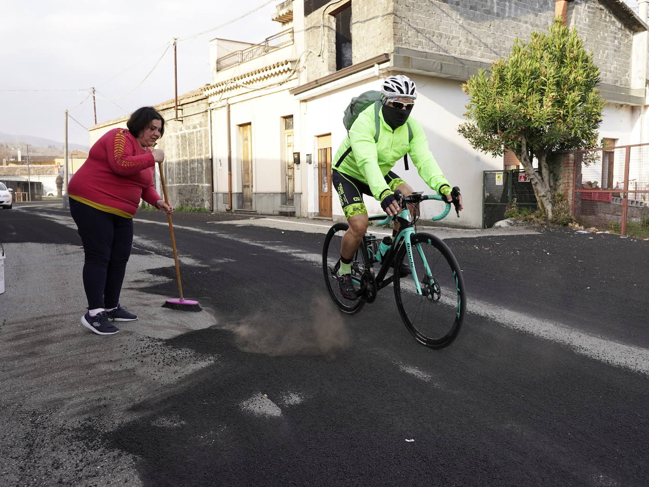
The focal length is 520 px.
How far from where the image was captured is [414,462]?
237 cm

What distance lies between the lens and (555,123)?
12131 mm

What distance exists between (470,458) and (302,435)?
81 centimetres

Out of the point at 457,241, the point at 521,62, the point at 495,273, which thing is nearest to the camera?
the point at 495,273

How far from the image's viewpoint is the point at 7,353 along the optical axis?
386cm

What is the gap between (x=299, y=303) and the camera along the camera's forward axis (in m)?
5.30

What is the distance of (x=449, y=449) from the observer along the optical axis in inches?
97.8

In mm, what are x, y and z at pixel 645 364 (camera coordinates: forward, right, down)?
(3622, 2222, 837)

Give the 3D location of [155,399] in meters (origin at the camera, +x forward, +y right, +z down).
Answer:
(3.06, -0.99, 0.91)

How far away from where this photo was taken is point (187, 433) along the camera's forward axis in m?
2.65

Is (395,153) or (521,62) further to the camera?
(521,62)

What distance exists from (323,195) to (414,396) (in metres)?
15.9

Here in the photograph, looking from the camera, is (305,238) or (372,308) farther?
(305,238)

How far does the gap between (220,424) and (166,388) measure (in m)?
0.65

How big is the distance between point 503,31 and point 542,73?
664 cm

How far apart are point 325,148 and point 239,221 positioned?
3.97m

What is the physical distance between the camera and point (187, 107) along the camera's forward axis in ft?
92.0

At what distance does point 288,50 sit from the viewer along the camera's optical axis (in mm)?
20329

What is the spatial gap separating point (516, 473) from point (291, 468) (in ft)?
3.24

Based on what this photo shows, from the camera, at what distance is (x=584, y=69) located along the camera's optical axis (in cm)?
1214

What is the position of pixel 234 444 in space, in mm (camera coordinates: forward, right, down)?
(2533, -437, 974)

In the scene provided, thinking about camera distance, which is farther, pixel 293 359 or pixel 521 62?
pixel 521 62

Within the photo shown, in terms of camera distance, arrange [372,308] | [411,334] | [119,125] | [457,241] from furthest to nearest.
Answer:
[119,125], [457,241], [372,308], [411,334]
